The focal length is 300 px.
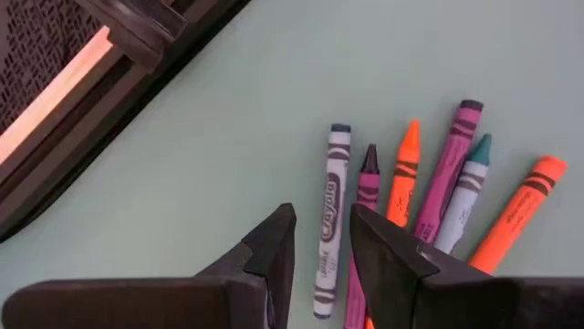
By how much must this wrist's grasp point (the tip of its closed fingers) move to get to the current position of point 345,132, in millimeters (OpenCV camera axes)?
(14, -35, 30)

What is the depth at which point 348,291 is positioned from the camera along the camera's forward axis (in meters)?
0.141

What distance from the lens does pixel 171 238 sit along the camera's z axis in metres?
0.154

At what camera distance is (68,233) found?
0.161 meters

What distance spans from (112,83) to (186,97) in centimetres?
3.6

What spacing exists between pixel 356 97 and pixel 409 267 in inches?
3.86

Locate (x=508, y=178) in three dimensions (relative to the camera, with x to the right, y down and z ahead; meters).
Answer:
(0.097, 0.005, 0.133)

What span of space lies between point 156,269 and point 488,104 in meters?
0.183

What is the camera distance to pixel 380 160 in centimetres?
14.1

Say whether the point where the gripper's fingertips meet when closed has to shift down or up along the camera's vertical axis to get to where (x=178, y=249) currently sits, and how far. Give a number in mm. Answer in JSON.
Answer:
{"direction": "down", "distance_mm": 24}

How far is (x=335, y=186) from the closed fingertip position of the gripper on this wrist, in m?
0.033

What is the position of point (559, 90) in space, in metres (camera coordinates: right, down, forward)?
(0.119, -0.035, 0.131)

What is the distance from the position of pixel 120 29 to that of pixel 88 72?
36 mm

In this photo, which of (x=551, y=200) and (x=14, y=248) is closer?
(x=551, y=200)

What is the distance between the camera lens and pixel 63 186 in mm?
163

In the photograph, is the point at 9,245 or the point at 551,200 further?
the point at 9,245

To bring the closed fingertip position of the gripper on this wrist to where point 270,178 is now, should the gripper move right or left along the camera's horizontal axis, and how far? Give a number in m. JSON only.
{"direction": "left", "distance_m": 0.022}

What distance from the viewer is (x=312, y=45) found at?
0.482ft

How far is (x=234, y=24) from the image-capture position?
15.3 cm

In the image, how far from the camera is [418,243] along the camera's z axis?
73 millimetres

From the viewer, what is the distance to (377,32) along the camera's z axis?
0.143 meters

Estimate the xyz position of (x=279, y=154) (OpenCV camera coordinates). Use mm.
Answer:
(-7, -6, 147)

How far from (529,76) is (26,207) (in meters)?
0.262

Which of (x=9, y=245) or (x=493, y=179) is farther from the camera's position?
(x=9, y=245)

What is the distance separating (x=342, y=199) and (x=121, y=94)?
0.121m
